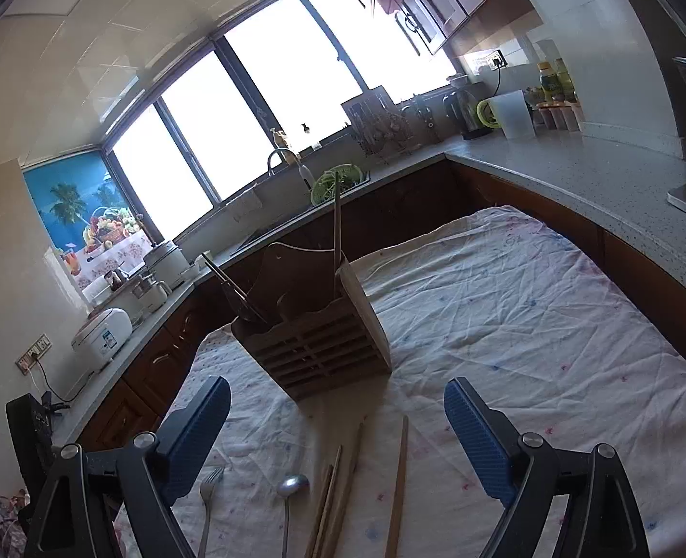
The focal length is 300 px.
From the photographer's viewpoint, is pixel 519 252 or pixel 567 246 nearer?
pixel 567 246

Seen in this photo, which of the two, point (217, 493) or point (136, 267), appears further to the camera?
point (136, 267)

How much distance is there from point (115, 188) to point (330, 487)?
8.787ft

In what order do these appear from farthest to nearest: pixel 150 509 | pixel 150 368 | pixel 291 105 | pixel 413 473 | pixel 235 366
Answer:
1. pixel 291 105
2. pixel 150 368
3. pixel 235 366
4. pixel 413 473
5. pixel 150 509

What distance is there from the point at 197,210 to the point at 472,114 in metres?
1.98

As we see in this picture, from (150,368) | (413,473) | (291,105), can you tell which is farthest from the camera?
(291,105)

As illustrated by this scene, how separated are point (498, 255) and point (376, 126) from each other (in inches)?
49.23

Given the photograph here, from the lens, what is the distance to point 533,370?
230mm

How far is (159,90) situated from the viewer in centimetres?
160.0

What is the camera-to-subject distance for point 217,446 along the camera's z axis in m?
0.35

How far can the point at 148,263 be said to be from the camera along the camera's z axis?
1.65 metres

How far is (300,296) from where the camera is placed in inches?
13.68

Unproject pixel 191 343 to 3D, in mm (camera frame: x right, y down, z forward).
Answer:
(-755, 315, 1316)

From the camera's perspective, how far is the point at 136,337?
44.25 inches

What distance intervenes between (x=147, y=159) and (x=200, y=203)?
0.65 metres

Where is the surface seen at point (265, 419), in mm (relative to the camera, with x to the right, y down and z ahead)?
(-106, 191, 362)

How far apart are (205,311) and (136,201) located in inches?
54.82

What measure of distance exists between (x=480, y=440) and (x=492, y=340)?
24.8 centimetres

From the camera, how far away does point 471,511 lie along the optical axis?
15.5 cm

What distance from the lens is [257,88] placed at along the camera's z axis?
165.7 cm

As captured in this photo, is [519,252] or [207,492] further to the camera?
[519,252]

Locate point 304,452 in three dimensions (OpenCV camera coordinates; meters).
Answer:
(-0.042, 0.191, 0.286)

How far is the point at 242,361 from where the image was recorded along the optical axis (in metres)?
0.54
